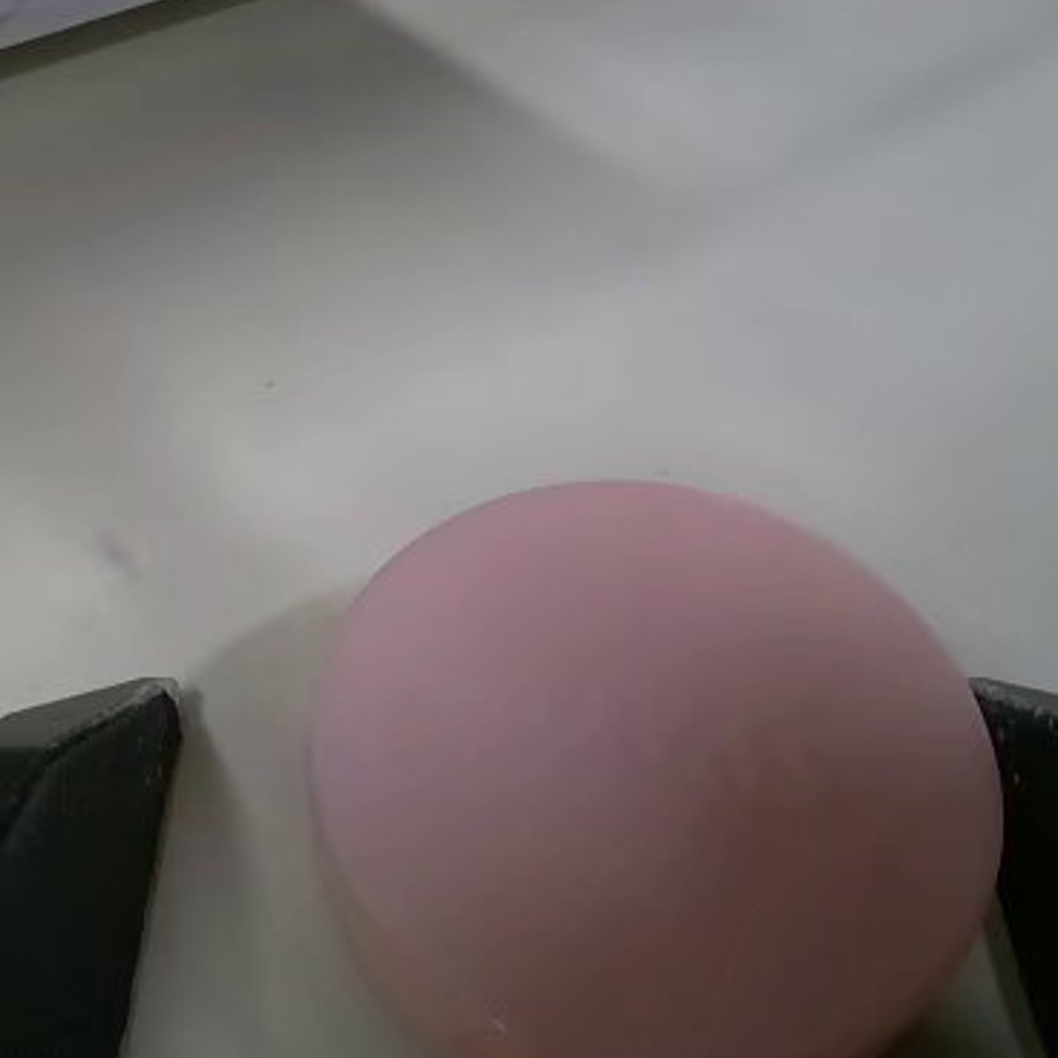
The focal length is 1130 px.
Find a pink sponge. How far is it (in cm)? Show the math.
Position in the image: (655, 788)
Endpoints: (399, 554), (889, 1043)
Apparent span = sqrt((889 - 399)^2 + (1043 - 554)^2) = 692 px
Real span ≈ 5.4 cm
Distance = focal length * real span / apparent span = 1130 * 5.4 / 692 = 8.8 cm
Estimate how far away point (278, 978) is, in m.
0.09
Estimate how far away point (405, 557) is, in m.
0.10
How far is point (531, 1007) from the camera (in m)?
0.08
